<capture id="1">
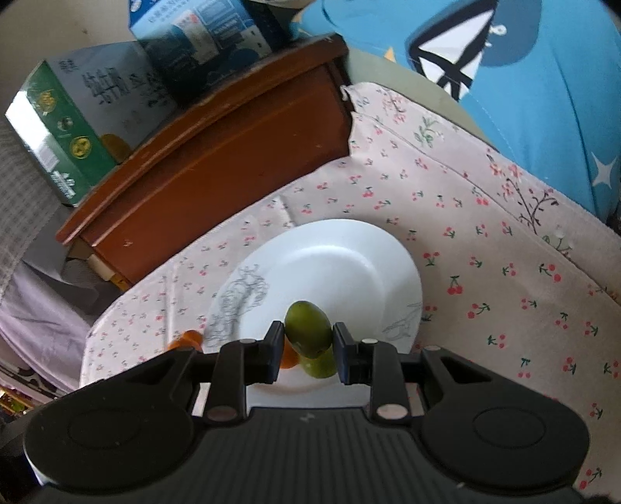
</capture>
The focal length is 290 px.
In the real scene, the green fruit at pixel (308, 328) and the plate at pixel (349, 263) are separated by 12.8cm, point to point.
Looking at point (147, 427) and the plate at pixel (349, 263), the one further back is the plate at pixel (349, 263).
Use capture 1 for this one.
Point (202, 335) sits 26.5cm from the camera.
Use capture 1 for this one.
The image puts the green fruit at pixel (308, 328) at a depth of 13.7cm.
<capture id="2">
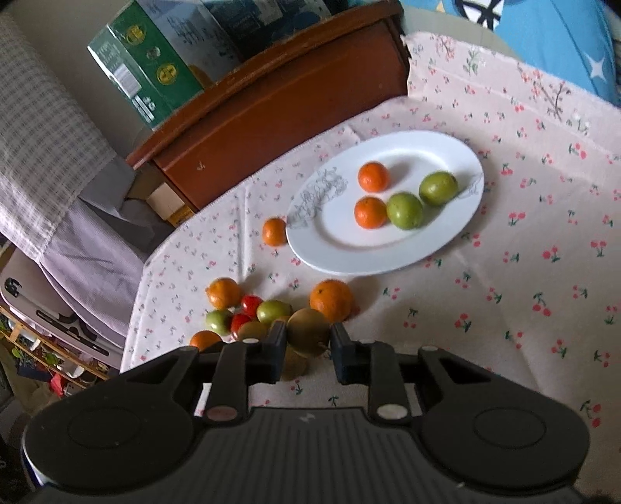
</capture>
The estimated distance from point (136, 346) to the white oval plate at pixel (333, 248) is 30.0cm.
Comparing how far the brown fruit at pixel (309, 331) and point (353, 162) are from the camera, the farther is point (353, 162).
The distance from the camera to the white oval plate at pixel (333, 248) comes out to 25.3cm.
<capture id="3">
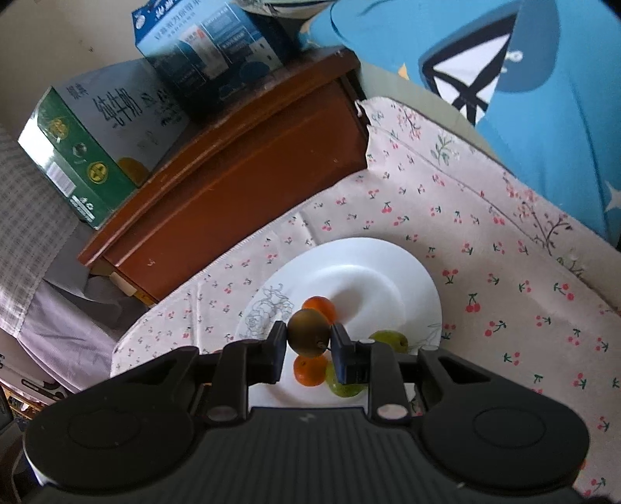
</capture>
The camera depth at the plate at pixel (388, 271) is 25.3cm.
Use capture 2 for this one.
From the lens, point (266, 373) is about 9.5cm away.
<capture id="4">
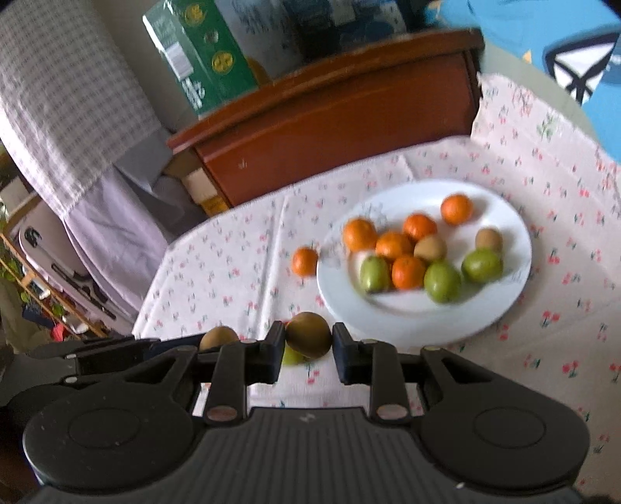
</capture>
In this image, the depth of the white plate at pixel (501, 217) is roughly 22.5cm.
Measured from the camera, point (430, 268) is 20.5cm away.
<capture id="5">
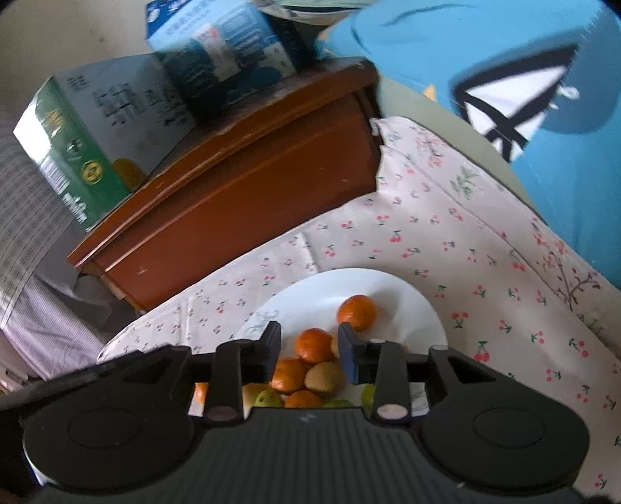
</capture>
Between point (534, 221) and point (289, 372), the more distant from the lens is point (289, 372).
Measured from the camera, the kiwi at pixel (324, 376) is 20.0cm away.
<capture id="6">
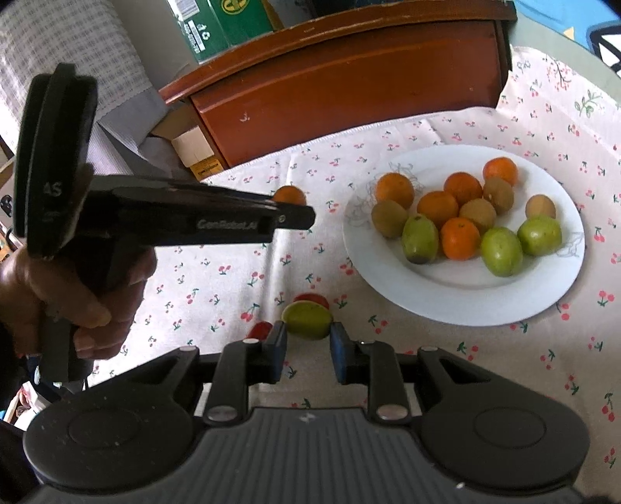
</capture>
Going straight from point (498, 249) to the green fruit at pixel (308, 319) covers 12.3cm.
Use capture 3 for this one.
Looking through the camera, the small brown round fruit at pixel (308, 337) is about 13.6cm away.
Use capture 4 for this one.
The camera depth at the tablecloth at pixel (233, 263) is 37.3cm.
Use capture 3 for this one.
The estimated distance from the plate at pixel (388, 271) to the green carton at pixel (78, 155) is 38.8cm.
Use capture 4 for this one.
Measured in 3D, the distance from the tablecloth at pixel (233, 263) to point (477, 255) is 29.0cm.
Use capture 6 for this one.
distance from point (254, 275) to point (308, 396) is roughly 12.1cm
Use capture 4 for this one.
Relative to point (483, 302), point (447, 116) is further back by 15.7cm.
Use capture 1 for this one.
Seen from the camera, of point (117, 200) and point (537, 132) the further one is point (117, 200).
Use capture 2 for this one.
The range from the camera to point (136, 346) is 33.6cm.
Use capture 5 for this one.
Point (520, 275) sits 16.5cm from the camera.
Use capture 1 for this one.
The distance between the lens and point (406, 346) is 17.5cm.
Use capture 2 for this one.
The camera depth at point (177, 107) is 34.9cm.
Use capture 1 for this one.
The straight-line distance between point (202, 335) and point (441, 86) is 29.4cm.
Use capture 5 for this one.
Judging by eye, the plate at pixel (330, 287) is 27.7cm from the camera.
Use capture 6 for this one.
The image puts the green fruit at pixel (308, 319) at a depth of 13.6cm.
